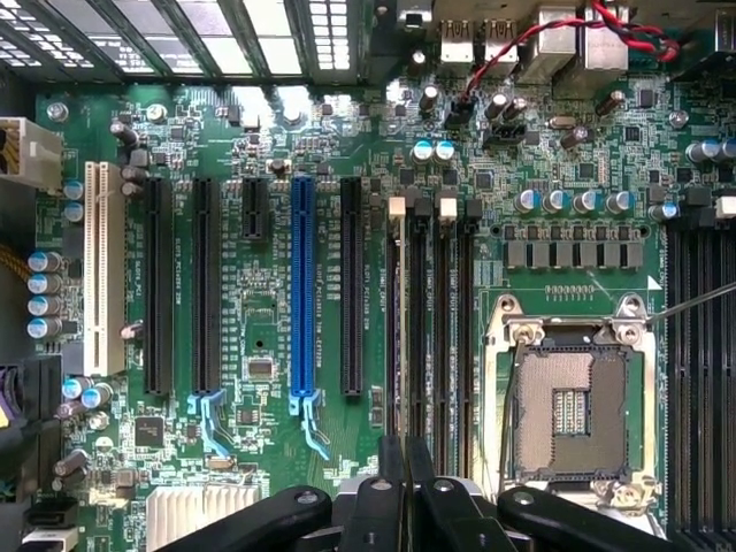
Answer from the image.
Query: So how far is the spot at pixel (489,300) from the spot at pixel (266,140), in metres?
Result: Roughly 0.119 metres.
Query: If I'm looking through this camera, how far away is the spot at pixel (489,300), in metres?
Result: Roughly 0.197 metres from the viewpoint.
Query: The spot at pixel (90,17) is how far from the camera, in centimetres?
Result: 15.0 centimetres, roughly.
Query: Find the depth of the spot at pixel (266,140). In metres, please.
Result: Roughly 0.196 metres.
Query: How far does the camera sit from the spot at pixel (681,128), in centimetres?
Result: About 20.0 centimetres.
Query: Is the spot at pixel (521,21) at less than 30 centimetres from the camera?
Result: yes
